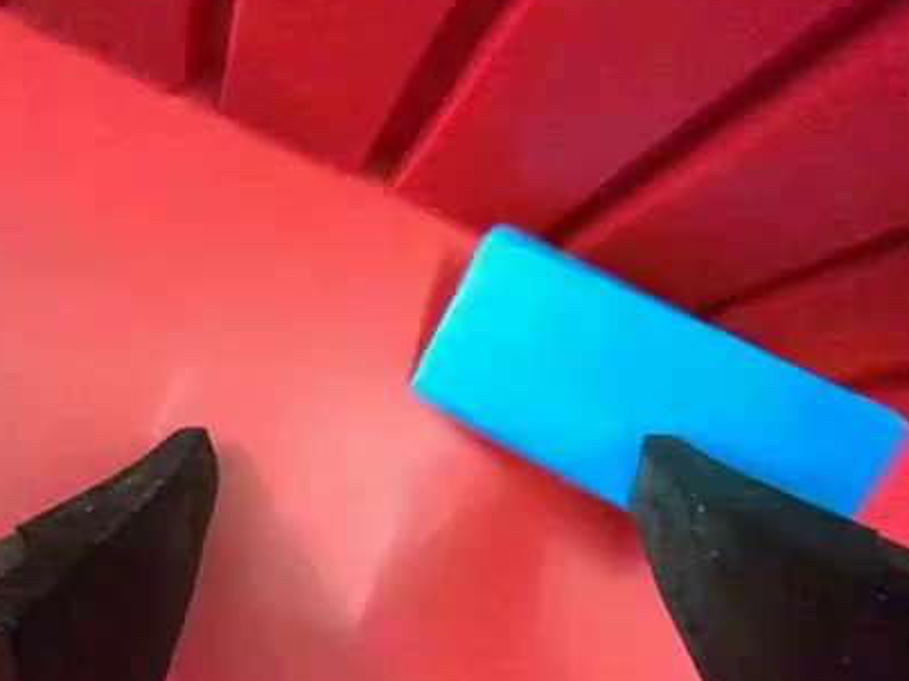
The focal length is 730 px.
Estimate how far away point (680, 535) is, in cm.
9.3
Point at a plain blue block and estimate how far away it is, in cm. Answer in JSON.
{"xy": [565, 364], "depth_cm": 10.8}
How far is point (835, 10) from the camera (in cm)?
6.6
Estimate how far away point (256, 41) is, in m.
0.105
